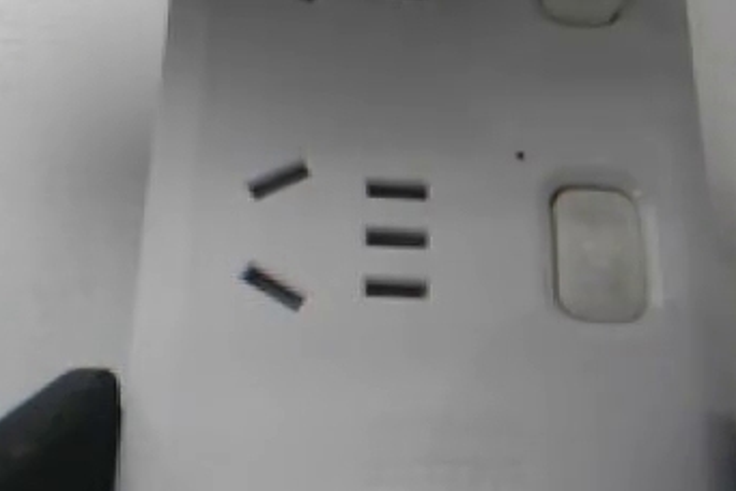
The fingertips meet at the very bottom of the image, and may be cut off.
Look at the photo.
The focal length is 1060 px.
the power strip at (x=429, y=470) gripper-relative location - 0.2 centimetres to the left, then 0.9 centimetres up, then 0.9 centimetres back.
